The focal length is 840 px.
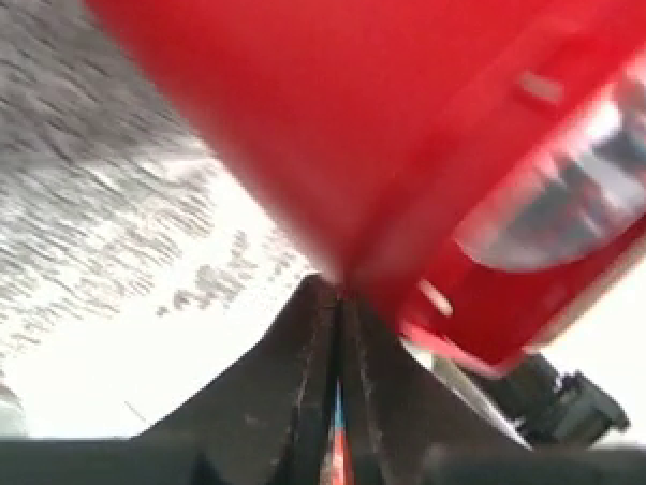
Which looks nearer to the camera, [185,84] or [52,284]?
[185,84]

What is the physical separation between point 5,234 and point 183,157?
35 mm

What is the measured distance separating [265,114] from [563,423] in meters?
0.638

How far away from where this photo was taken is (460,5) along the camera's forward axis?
79 millimetres

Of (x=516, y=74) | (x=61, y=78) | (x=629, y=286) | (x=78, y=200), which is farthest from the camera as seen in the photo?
(x=629, y=286)

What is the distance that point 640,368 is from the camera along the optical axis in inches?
37.41

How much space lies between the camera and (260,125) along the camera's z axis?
0.091 meters

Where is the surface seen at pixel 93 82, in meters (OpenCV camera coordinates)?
(-0.033, -0.023, 0.121)

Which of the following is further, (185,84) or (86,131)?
(86,131)

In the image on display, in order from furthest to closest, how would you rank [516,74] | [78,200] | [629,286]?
[629,286], [78,200], [516,74]

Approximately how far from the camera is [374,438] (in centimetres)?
7.9

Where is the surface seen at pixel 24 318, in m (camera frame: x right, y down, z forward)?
(-0.056, 0.014, 0.161)

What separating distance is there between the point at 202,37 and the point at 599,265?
176 mm

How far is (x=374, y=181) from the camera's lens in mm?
84

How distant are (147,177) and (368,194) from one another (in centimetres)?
7.7

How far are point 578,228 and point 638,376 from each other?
873 millimetres

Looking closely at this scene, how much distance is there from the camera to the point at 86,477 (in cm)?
3.3

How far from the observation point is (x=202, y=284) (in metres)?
0.209

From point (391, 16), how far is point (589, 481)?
0.058m

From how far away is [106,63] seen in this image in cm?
12.0

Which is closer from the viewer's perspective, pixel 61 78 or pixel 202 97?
pixel 202 97

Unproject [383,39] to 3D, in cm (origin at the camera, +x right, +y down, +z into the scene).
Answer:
(0.6, -2.0, 8.1)

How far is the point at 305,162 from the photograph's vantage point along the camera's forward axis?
89mm
